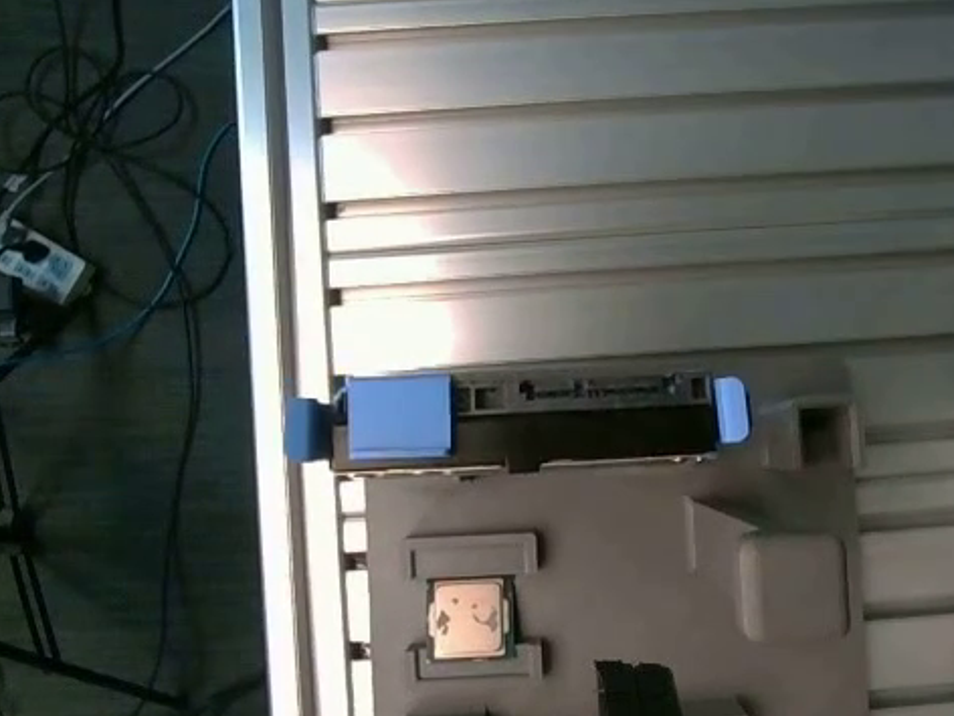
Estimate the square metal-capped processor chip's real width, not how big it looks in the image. around 3.4 centimeters
